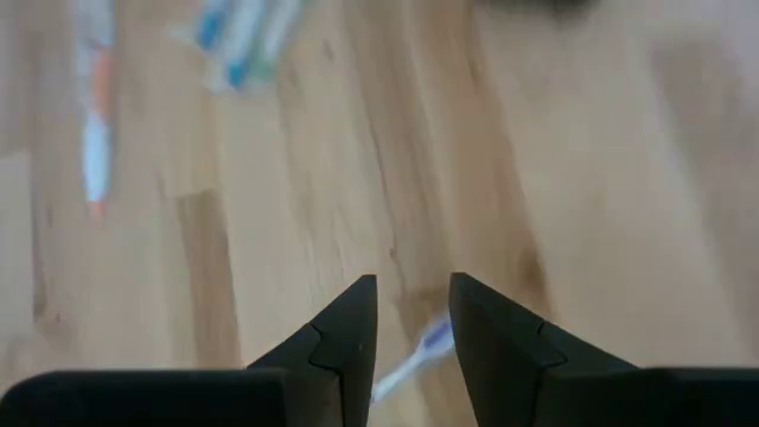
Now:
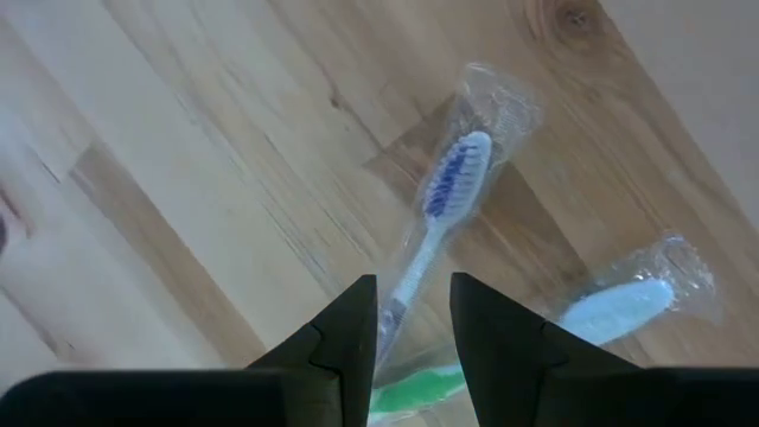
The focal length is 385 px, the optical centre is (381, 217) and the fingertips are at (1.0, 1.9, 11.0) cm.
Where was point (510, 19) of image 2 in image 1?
[504, 261]
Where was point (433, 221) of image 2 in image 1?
[423, 349]
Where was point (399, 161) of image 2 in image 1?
[413, 306]
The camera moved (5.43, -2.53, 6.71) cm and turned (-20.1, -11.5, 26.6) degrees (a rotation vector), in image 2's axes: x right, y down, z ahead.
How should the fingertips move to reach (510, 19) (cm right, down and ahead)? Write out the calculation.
Match in image 1: (504, 261)
Lens distortion: small
With the camera's turn undone = (504, 261) rotated by (20.1, 11.5, -26.6) degrees = (577, 37)
Parallax in x = 577 - 510 = 67 px
Pixels from centre = 577 - 381 = 196 px
Depth = (focal length * move right - pixels from centre * move ahead) / parallax = (385 * 5.43 - 196 * 6.71) / 67 = (2090.55 - 1315.16) / 67 = 775.39 / 67 = 11.6 cm
Right of the camera = (x - centre x) * depth / focal length = (510 - 381) * 11.6 / 385 = 3.9 cm
Down from the camera = (y - centre y) * depth / focal length = (19 - 217) * 11.6 / 385 = -6.0 cm
Offset = (right, down, depth) - fingertips = (3.9, -6.0, 11.6) - (1.0, 1.9, 11.0) = (2.9, -7.9, 0.6) cm
Between the fingers? no
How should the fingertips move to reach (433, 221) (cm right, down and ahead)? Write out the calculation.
Match in image 1: (423, 349)
Lens distortion: small
With the camera's turn undone = (423, 349) rotated by (20.1, 11.5, -26.6) degrees = (523, 166)
Parallax in x = 523 - 433 = 90 px
Pixels from centre = 523 - 381 = 142 px
Depth = (focal length * move right - pixels from centre * move ahead) / parallax = (385 * 5.43 - 142 * 6.71) / 90 = (2090.55 - 952.82) / 90 = 1137.73 / 90 = 12.6 cm
Right of the camera = (x - centre x) * depth / focal length = (433 - 381) * 12.6 / 385 = 1.7 cm
Down from the camera = (y - centre y) * depth / focal length = (221 - 217) * 12.6 / 385 = 0.1 cm
Offset = (right, down, depth) - fingertips = (1.7, 0.1, 12.6) - (1.0, 1.9, 11.0) = (0.7, -1.8, 1.6) cm
Between the fingers? no
